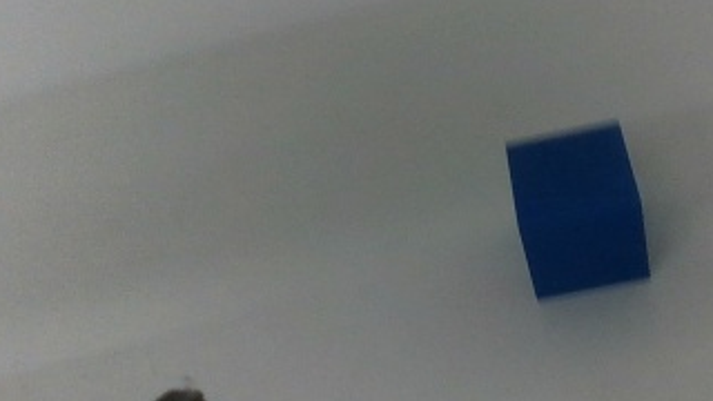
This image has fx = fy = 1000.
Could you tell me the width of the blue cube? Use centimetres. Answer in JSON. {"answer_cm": 4.7}
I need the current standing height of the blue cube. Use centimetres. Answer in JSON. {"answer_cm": 5.0}
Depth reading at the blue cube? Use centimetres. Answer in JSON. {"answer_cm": 39.3}
